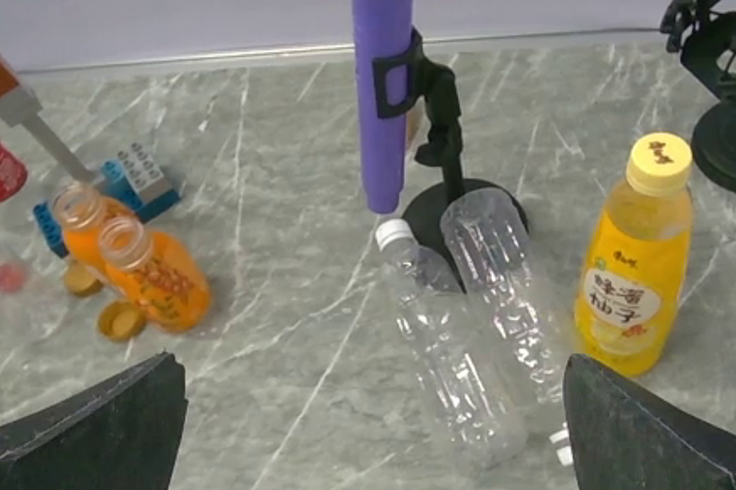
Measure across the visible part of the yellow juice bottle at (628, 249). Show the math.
True span ≈ 5.5 cm
Edge pixels: (592, 242), (688, 263)
Apparent span = √((688 − 592)² + (263 − 242)²) = 98 px
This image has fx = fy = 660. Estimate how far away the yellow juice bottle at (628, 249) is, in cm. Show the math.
Depth = focal length × true span / apparent span = 660 × 5.5 / 98 = 37.0 cm
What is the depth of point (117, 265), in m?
0.518
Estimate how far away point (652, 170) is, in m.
0.332
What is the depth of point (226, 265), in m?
0.623
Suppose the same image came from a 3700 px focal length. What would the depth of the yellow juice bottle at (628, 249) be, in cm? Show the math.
Depth = focal length × true span / apparent span = 3700 × 5.5 / 98 = 207.7 cm
